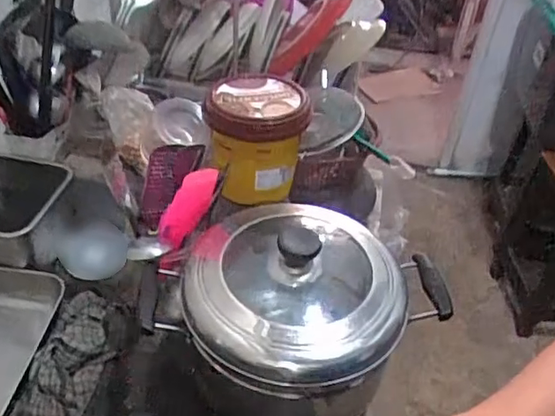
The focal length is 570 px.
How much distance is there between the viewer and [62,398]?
0.62 m

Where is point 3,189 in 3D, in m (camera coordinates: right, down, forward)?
(-0.398, -0.027, 0.817)

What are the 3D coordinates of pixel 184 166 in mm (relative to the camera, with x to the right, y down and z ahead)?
(-110, -49, 673)

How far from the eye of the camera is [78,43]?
31.23 inches

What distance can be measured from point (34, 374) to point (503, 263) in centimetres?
175.0

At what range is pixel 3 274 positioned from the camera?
2.318 feet

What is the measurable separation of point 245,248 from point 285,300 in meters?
0.09

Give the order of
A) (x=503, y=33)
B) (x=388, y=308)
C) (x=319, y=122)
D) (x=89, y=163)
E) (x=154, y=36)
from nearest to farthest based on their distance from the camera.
(x=388, y=308) < (x=89, y=163) < (x=319, y=122) < (x=154, y=36) < (x=503, y=33)

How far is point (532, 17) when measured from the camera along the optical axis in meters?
2.18

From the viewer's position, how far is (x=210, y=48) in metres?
1.17

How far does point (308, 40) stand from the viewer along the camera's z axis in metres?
1.16

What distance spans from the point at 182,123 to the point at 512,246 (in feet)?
5.20

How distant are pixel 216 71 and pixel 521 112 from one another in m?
1.43

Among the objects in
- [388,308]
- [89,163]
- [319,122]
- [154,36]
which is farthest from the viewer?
[154,36]

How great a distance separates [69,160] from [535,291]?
1.71 metres

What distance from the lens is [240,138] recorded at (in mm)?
679

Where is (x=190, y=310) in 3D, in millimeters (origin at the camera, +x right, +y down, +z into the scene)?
(-87, 103, 570)

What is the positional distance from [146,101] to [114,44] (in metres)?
0.09

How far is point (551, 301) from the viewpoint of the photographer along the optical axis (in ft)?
6.43

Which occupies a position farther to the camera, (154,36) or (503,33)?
(503,33)

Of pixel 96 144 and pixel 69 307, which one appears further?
pixel 96 144

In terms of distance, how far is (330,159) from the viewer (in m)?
0.86

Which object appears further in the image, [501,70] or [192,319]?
[501,70]
